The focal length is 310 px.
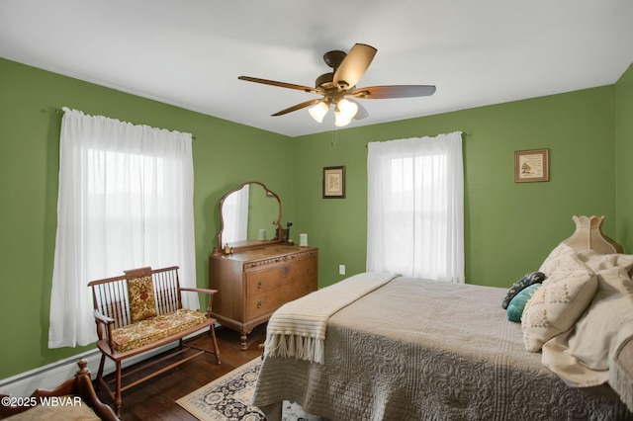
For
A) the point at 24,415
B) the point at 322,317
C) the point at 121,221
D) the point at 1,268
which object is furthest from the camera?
the point at 121,221

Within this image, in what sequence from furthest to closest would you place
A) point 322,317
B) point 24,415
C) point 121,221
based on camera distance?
point 121,221 > point 322,317 > point 24,415

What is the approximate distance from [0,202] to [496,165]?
4.38m

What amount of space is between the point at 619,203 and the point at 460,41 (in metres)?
2.16

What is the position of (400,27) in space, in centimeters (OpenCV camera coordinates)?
(50, -111, 188)

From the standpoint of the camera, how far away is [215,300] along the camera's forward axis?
3520 mm

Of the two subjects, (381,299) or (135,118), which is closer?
(381,299)

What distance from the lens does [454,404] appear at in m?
1.50

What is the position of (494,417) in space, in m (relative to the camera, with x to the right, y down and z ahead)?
(0.80, 0.93, 1.41)

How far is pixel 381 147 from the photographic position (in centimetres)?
400

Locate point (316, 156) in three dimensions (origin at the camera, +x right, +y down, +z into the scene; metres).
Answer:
(0.01, -0.81, 4.66)

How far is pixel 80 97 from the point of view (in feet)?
8.64

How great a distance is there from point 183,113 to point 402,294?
2.90 meters

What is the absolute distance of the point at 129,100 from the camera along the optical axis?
2.95 m

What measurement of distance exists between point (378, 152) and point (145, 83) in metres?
2.66

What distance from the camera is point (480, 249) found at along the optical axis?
11.4 ft

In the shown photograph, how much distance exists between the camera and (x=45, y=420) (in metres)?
1.15

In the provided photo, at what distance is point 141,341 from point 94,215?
3.82 feet

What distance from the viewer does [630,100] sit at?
97.0 inches

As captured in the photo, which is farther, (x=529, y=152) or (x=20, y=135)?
(x=529, y=152)

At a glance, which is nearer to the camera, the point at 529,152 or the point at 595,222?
the point at 595,222

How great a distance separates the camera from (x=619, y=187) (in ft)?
9.08

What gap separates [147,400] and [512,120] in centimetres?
417
